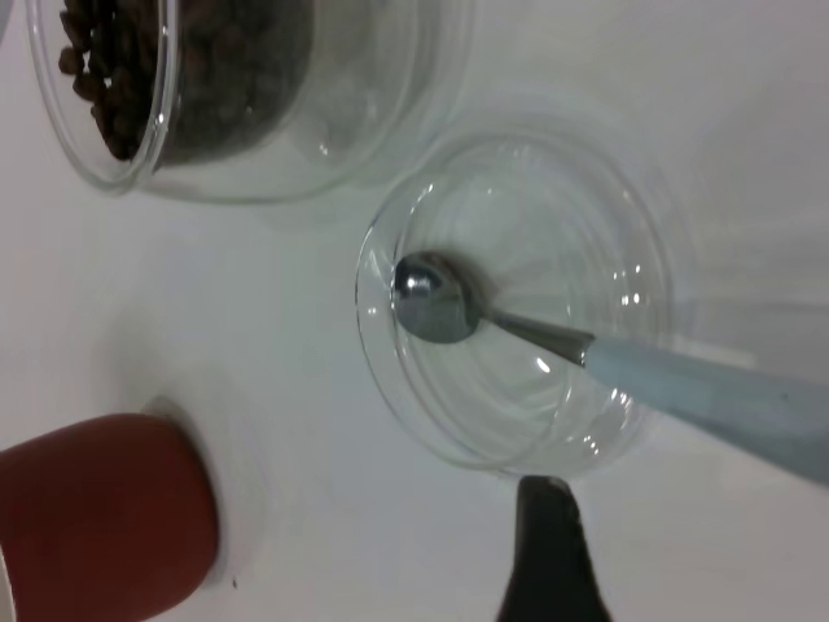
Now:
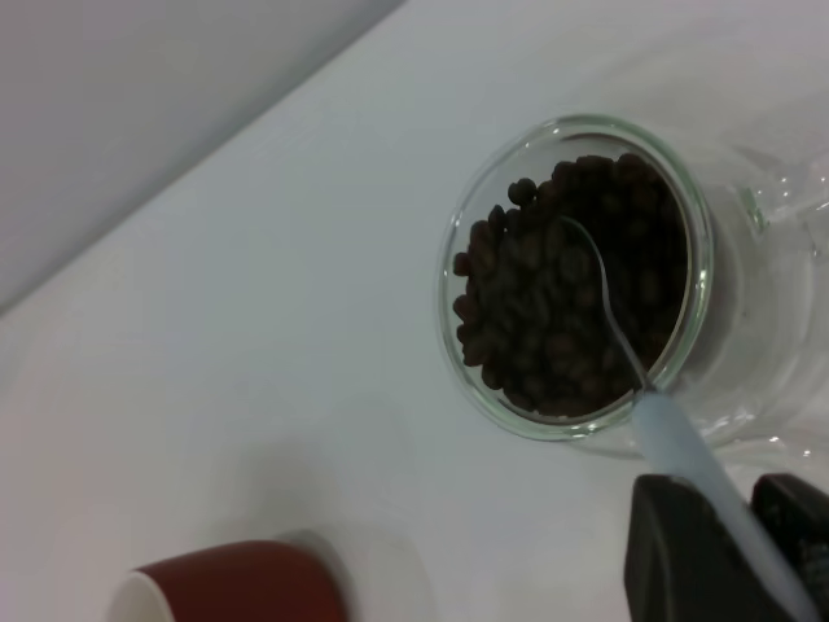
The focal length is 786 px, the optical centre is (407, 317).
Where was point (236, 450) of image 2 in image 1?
[97, 343]
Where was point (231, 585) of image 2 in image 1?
[61, 458]
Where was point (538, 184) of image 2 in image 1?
out of view
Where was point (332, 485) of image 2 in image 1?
[166, 343]
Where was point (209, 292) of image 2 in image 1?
[35, 196]
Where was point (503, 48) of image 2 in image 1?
out of view
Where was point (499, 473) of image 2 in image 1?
[272, 271]
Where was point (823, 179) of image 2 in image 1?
out of view
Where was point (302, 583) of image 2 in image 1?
[148, 442]
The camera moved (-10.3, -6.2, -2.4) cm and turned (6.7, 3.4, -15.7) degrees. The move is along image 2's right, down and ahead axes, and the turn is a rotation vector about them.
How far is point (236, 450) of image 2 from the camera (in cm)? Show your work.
Same point in image 1: (97, 343)
Lens distortion: small
Corrected for the turn = (97, 343) rotated by (-6.7, -3.4, 15.7) degrees = (33, 342)
Disparity in x = 33 − 236 = -203 px
Pixels from centre = 33 − 407 = -374 px
Depth = (focal length × move right − pixels from centre × move ahead) ÷ disparity = (786 × (-10.3) − (-374) × (-2.4)) ÷ (-203) = (-8095.8 − 897.6) ÷ (-203) = -8993.4 ÷ (-203) = 44.3 cm
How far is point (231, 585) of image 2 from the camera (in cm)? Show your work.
Same point in image 1: (61, 458)
Lens distortion: small
Corrected for the turn = (61, 458) rotated by (-6.7, -3.4, 15.7) degrees = (-44, 448)
Disparity in x = -44 − 231 = -275 px
Pixels from centre = -44 − 407 = -451 px
Depth = (focal length × move right − pixels from centre × move ahead) ÷ disparity = (786 × (-10.3) − (-451) × (-2.4)) ÷ (-275) = (-8095.8 − 1082.4) ÷ (-275) = -9178.2 ÷ (-275) = 33.4 cm
